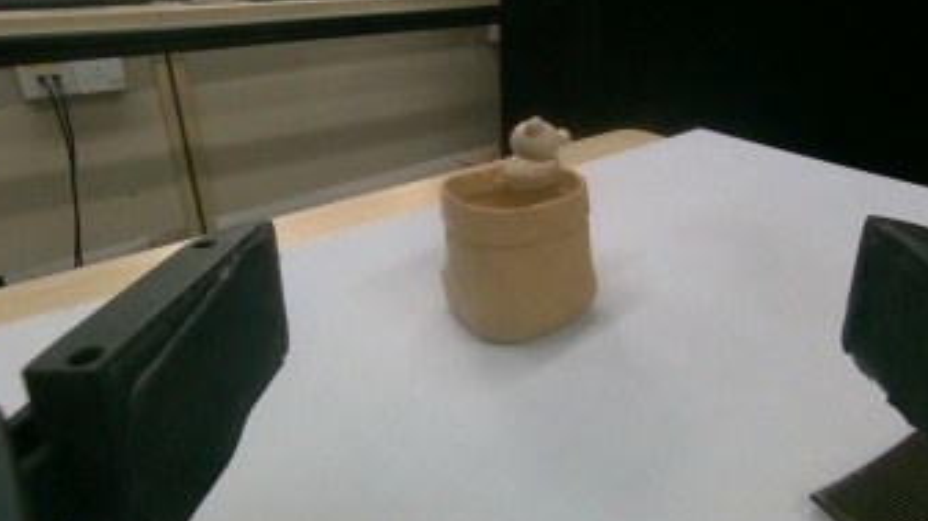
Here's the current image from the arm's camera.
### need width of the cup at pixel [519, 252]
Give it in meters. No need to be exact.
About 0.07 meters across.

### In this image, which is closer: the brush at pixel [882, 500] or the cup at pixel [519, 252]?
Pretty sure it's the brush.

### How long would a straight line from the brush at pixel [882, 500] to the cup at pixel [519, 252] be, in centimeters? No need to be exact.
Just about 17 centimeters.

